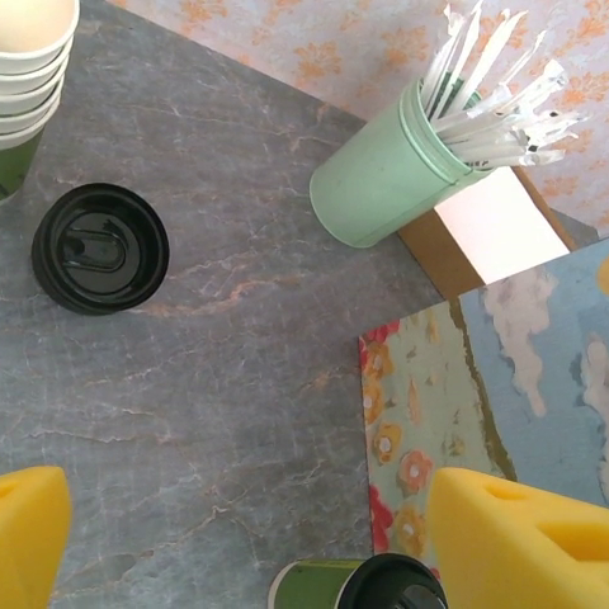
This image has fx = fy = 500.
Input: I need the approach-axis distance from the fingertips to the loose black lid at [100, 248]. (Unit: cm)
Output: Still 26.8 centimeters.
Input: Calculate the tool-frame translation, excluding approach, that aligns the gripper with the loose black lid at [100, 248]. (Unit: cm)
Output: Move 10.6 centimeters left and 4.6 centimeters down.
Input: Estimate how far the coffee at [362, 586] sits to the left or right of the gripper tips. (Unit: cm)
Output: Close to 6.9 centimeters right.
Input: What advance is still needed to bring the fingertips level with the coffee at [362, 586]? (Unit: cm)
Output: Close to 12.4 centimeters.
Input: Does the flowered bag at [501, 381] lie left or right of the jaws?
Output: I'm going with right.
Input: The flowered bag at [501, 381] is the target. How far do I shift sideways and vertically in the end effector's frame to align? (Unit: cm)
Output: The gripper should go 18.0 centimeters right and 12.9 centimeters down.
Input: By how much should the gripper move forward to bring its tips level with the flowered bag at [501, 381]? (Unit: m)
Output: Roughly 0.227 meters.
